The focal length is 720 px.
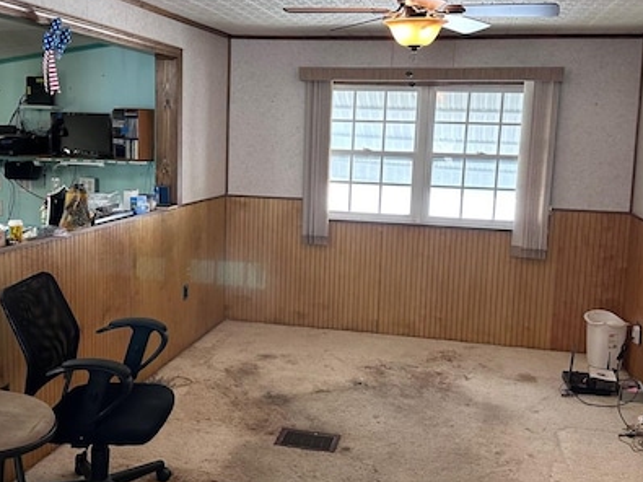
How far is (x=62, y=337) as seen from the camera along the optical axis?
311 cm

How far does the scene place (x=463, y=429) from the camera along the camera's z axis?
411 centimetres

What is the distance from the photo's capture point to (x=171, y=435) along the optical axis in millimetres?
3836

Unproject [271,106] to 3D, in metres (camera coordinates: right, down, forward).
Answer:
(-0.42, -1.11, 5.94)

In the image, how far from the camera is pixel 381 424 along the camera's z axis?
163 inches

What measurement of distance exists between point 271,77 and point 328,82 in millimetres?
489

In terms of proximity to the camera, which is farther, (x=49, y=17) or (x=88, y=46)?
(x=88, y=46)

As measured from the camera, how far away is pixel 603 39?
17.6 feet

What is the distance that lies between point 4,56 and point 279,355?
11.3 feet

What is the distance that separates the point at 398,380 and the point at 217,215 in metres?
2.06

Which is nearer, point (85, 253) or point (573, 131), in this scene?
point (85, 253)

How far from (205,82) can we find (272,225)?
131 cm

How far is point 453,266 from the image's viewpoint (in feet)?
19.0

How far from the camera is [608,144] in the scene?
5.46 m

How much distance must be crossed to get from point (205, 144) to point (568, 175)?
9.12ft

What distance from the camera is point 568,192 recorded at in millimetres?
5553

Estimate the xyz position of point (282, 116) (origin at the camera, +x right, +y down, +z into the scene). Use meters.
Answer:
(-0.32, -1.02, 5.94)

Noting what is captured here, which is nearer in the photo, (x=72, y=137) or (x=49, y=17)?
(x=49, y=17)

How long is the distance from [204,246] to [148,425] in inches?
115

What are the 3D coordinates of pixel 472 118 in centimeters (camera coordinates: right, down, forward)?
(118, -96, 568)

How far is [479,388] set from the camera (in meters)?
4.78

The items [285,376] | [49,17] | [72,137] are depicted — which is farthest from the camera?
[72,137]

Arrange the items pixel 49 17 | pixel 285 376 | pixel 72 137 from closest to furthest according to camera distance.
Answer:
pixel 49 17 → pixel 285 376 → pixel 72 137
